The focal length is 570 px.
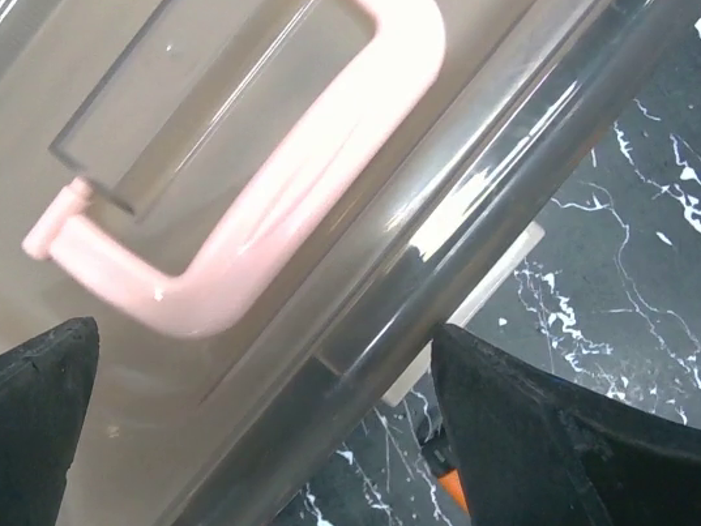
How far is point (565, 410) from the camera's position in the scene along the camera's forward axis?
92mm

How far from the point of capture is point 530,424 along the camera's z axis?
0.098 meters

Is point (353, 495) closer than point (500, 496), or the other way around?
point (500, 496)

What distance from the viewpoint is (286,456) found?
14.3 cm

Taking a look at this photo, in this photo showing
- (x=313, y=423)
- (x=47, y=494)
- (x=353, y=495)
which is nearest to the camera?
(x=47, y=494)

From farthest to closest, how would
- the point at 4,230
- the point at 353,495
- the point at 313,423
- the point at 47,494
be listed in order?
the point at 353,495, the point at 4,230, the point at 313,423, the point at 47,494

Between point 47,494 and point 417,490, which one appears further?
point 417,490

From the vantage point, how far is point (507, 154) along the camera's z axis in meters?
0.144

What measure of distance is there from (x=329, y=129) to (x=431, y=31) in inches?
1.39

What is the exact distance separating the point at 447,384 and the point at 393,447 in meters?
0.221

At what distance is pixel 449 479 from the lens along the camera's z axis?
0.340m

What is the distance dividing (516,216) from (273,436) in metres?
0.082

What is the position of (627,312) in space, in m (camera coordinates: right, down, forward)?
(0.158, 0.029, 0.351)

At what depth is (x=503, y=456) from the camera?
4.32 inches

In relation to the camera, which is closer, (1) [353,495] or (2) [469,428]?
(2) [469,428]

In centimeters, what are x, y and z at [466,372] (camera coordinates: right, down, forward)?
(2.5, 2.4, 12.8)

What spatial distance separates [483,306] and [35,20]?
0.277m

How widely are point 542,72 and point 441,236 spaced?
0.153 ft

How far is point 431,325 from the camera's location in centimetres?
14.8

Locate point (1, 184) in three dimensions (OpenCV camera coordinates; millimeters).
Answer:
(-142, -32, 212)

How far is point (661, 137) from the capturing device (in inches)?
13.94

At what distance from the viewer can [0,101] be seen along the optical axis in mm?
213

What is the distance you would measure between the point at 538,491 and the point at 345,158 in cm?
8.8
